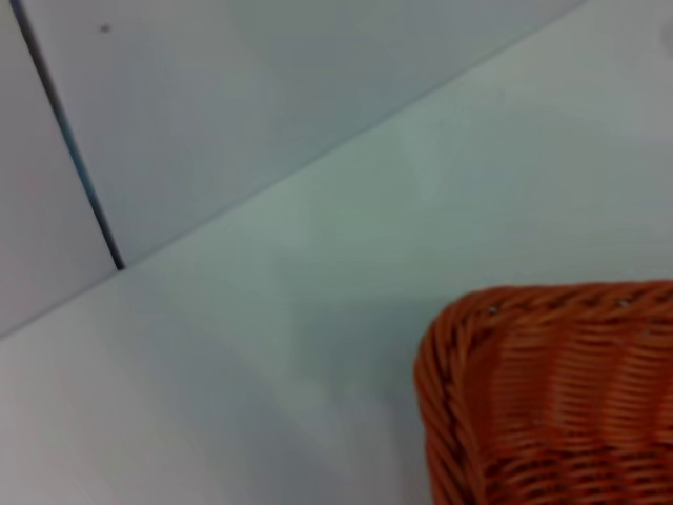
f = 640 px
[request] depth of the point at <657, 24>
Round it. Tell me briefly.
[reply] 47 cm.
[request] Which is closer to the camera if you compare the point at <392, 138> and the point at <154, 389>? Answer in a sentence.
[reply] The point at <154, 389> is closer.
[request] Checking: how far is the point at <291, 395> from my camera right now? Round it. Answer in a sentence.
[reply] The camera is 31 cm from the point at <291, 395>.
[request] Is the point at <475, 176> less than 60 cm out from the lens? Write 1 for yes and 0 for no.
[reply] 1
[request] From where this photo was taken, how far away is the point at <363, 69>? Round it. Answer in a sentence.
[reply] The camera is 35 cm from the point at <363, 69>.
